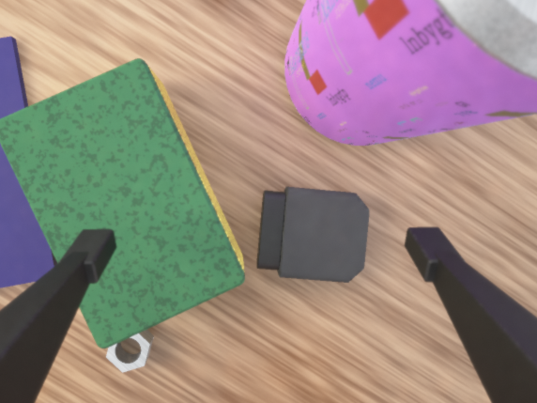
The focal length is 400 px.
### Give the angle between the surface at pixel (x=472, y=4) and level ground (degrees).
45°

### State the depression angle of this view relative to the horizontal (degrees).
83°

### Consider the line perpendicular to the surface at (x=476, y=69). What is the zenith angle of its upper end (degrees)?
90°

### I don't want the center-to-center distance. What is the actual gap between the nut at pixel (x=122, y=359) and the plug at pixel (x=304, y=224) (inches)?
2 inches

